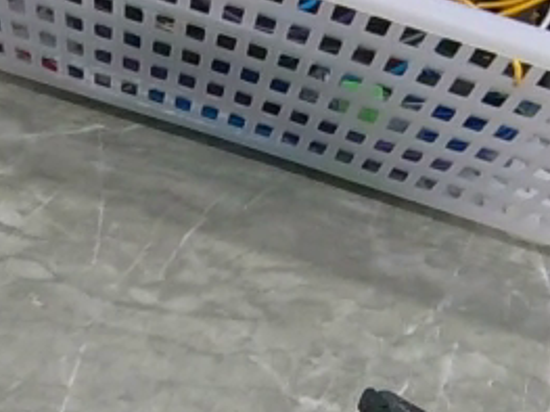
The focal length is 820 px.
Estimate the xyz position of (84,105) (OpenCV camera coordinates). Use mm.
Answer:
(-76, -40, 326)

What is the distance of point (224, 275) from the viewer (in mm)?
289

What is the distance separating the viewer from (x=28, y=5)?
0.28 metres

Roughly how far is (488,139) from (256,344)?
10.1cm

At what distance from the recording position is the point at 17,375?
24.1cm

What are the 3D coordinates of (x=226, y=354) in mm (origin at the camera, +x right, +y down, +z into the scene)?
(-16, 49, 267)

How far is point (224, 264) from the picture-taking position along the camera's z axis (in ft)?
0.96

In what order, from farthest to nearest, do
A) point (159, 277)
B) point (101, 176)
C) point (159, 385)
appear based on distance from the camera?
1. point (101, 176)
2. point (159, 277)
3. point (159, 385)

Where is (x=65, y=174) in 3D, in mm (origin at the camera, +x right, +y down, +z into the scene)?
(-77, -12, 300)

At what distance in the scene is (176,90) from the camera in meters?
0.30

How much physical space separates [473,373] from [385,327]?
33 millimetres

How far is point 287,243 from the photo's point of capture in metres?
0.31

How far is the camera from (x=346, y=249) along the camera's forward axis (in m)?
0.31

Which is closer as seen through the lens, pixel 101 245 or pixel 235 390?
pixel 235 390

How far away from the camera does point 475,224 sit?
338mm

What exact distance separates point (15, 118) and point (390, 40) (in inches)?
5.73

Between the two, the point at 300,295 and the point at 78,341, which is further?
the point at 300,295

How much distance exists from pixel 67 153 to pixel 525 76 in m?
0.16

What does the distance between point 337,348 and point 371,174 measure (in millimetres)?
72

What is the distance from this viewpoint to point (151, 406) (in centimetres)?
24.7

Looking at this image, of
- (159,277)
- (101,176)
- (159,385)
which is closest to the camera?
(159,385)

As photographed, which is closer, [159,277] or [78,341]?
[78,341]

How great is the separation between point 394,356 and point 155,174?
0.11 metres
